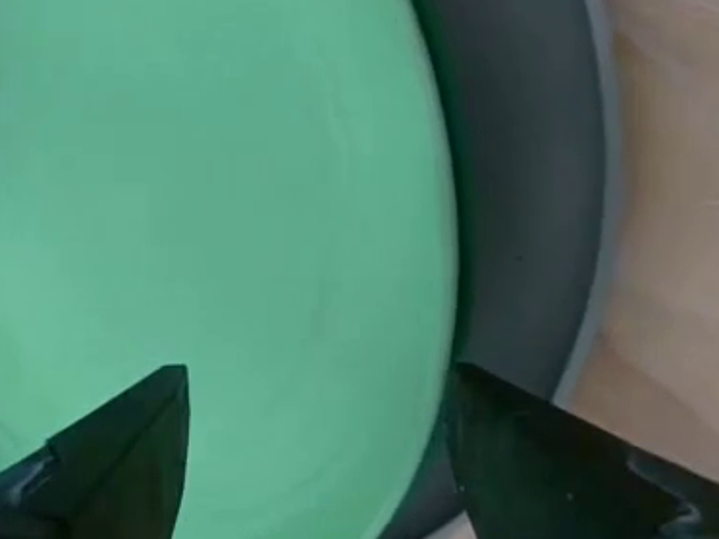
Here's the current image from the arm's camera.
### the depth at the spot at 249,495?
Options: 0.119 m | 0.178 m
0.178 m

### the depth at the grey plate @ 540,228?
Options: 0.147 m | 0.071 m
0.147 m

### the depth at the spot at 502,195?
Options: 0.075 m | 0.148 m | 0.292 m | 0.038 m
0.148 m

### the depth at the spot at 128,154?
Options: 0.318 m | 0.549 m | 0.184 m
0.184 m

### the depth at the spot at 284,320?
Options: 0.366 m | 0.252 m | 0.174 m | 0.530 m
0.174 m

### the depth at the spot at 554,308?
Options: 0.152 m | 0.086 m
0.152 m

